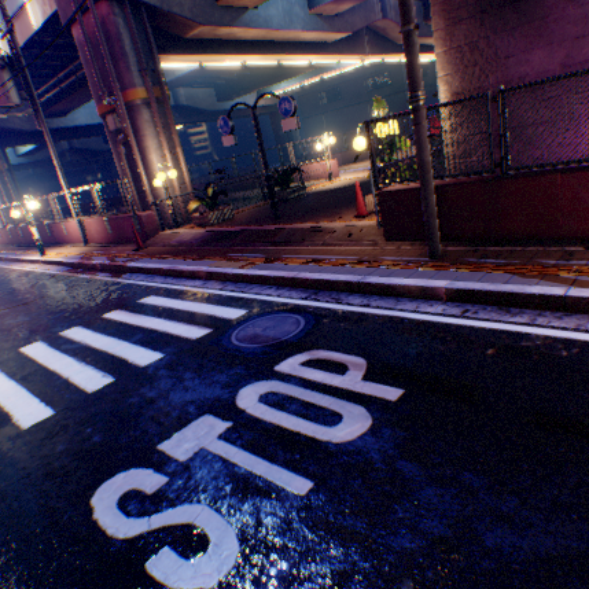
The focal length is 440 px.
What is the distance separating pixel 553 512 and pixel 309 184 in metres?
21.6

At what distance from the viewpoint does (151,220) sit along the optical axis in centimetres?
1517

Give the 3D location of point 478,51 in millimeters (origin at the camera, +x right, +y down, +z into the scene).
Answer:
(3244, -4281, 7600)

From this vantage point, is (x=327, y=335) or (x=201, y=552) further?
(x=327, y=335)

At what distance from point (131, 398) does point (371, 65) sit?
187 ft

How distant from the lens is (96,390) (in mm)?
5429

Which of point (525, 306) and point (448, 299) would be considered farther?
point (448, 299)

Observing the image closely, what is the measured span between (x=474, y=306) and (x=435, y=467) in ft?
9.24

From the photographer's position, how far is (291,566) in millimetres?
2604

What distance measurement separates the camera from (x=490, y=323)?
4.93m

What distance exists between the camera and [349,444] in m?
3.51

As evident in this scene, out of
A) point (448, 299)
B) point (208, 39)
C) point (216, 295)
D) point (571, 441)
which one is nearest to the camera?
point (571, 441)

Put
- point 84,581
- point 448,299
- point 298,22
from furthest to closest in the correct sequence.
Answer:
point 298,22 > point 448,299 > point 84,581

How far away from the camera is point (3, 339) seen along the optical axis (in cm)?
840

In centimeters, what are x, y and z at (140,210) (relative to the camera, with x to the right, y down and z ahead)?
(-605, -331, 1735)

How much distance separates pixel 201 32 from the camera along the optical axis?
16.8 meters

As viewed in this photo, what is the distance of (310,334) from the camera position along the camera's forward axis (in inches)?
224

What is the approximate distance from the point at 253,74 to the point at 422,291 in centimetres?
3803

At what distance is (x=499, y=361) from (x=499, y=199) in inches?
138

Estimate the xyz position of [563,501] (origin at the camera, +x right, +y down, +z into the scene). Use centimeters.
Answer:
(160, 123, 261)

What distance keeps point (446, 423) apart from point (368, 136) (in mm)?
5789

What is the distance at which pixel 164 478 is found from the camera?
3.60 meters

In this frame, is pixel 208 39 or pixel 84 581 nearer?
pixel 84 581
